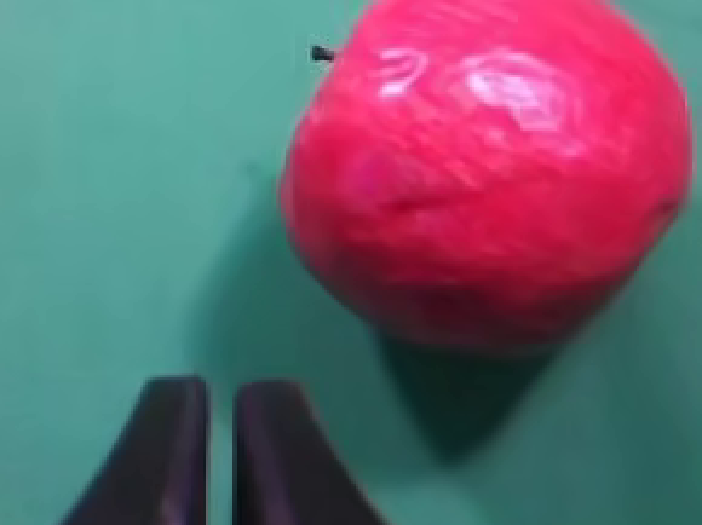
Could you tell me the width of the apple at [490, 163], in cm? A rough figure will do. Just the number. 7
